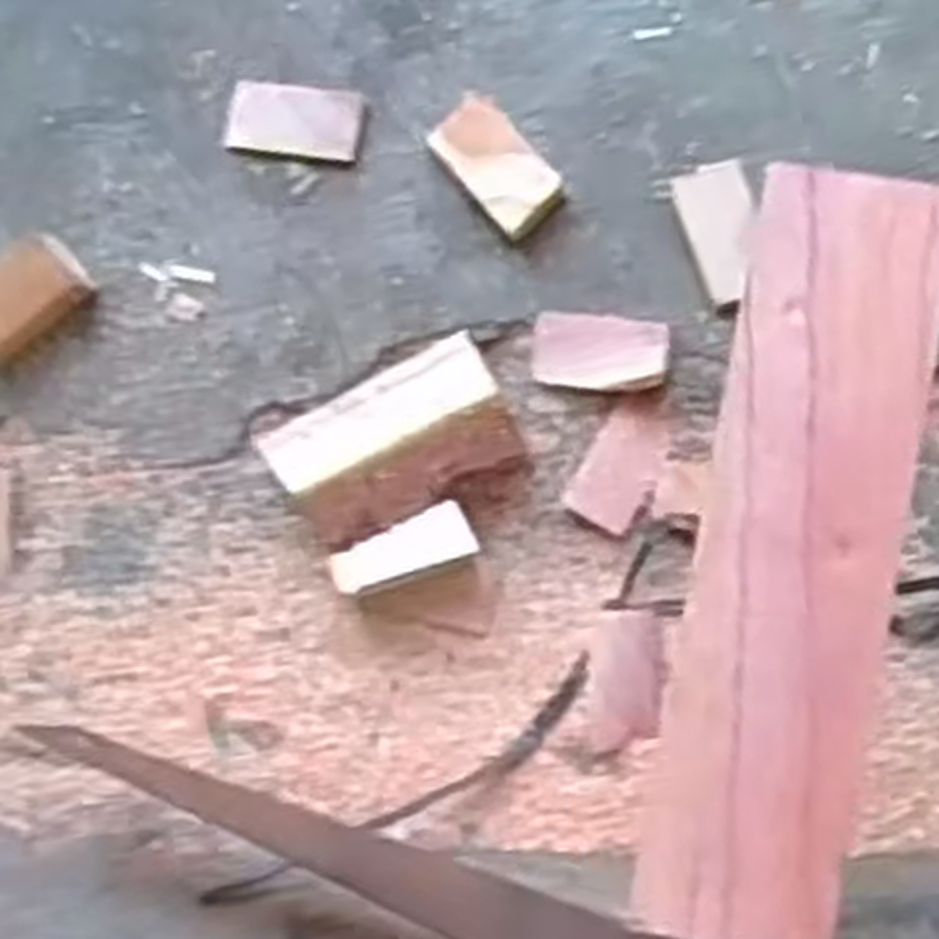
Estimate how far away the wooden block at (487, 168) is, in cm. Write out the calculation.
Opposite edges: (448, 113), (543, 219)
Real span: about 5.9 cm
Span in pixels = sqrt((543 - 448)^2 + (219 - 113)^2) = 142 px
Focal length: about 1520 px
Distance from the camera = focal length * real span / span in pixels = 1520 * 5.9 / 142 = 63.2 cm
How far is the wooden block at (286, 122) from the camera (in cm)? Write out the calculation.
Opposite edges: (225, 114), (363, 129)
Real span: about 5.9 cm
Span in pixels = sqrt((363 - 225)^2 + (129 - 114)^2) = 139 px
Distance from the camera = focal length * real span / span in pixels = 1520 * 5.9 / 139 = 64.5 cm
